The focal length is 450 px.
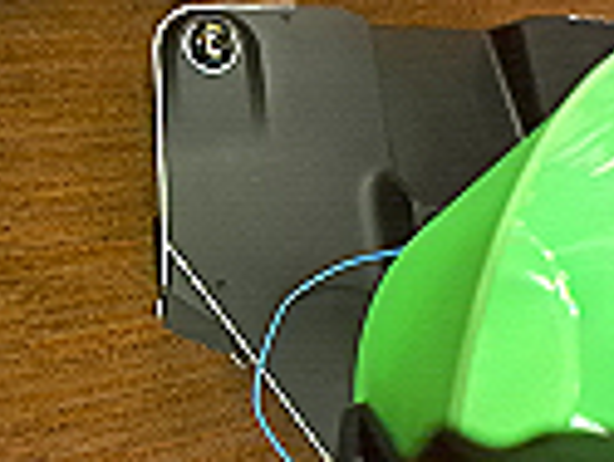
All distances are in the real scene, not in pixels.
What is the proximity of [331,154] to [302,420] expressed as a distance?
0.804ft

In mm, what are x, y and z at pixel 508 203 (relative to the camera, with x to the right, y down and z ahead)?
(51, -7, 114)

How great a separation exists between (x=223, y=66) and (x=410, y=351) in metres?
0.378

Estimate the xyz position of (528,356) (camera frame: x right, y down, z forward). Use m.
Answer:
(0.088, 0.050, 0.179)

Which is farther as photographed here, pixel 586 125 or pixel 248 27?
pixel 248 27

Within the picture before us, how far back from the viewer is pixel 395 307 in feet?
0.475

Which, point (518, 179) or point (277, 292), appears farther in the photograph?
point (277, 292)

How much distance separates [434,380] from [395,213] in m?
0.329

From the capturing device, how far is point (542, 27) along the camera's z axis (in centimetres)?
53.0

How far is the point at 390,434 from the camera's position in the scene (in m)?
0.117

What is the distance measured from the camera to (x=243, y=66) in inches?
17.33

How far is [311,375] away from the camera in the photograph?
385 millimetres

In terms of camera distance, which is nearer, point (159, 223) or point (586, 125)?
point (586, 125)

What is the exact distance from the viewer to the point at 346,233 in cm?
42.2

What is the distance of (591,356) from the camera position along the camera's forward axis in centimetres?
18.2

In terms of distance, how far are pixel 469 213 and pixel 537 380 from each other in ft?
0.295

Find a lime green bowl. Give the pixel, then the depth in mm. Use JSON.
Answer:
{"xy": [577, 272], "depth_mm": 183}

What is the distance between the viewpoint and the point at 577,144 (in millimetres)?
161
